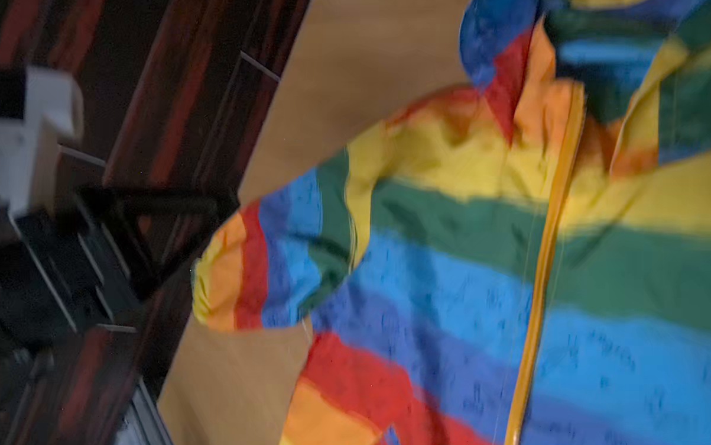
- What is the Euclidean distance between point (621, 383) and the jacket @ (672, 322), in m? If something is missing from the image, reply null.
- 0.044 metres
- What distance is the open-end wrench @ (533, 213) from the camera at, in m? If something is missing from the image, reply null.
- null
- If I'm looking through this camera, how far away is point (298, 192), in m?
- 0.508 metres
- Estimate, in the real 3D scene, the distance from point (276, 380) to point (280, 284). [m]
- 0.103 metres
